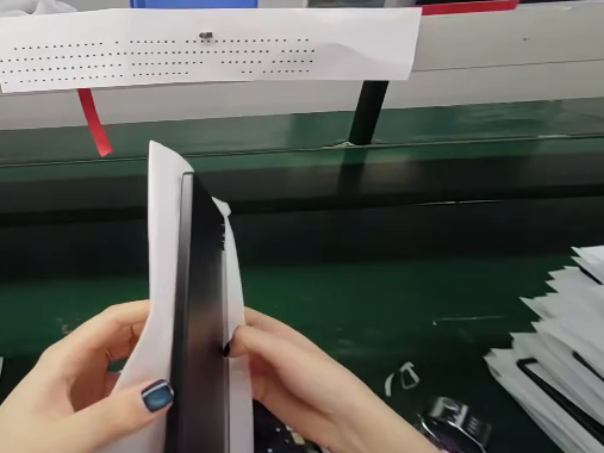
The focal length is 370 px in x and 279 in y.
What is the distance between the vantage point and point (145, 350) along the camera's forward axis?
18.3cm

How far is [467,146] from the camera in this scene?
4.076ft

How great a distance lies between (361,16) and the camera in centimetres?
25.3

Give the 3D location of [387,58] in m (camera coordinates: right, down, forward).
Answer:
(0.061, -0.158, 0.278)

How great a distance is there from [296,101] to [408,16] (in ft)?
3.530

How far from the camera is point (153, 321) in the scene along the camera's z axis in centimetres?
18.3

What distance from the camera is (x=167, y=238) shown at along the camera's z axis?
0.200 metres

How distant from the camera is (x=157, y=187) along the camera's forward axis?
0.201 m

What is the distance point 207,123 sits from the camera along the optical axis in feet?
5.323

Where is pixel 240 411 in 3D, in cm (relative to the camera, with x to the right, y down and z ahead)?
(-5.5, 18.3, 33.9)

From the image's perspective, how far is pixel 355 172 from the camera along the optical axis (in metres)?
1.264

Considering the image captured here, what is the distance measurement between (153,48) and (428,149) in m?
1.129

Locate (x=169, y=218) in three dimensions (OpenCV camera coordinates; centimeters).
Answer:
(-7.2, -0.3, 20.4)

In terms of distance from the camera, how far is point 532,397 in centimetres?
52.4
